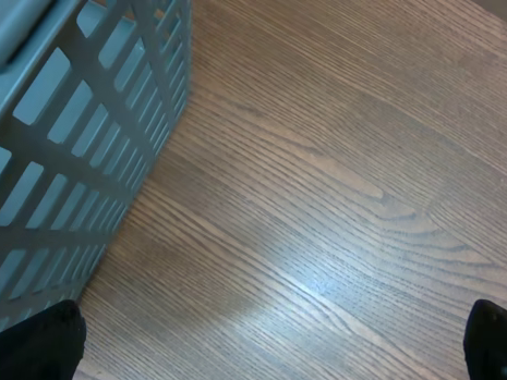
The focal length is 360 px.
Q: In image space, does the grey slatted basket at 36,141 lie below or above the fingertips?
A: In the frame, the grey slatted basket at 36,141 is above the fingertips.
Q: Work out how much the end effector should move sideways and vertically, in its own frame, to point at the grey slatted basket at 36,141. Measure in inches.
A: Move 2.9 inches to the left and 1.5 inches up.
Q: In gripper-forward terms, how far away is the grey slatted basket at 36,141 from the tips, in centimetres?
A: Estimated 4.3 centimetres.
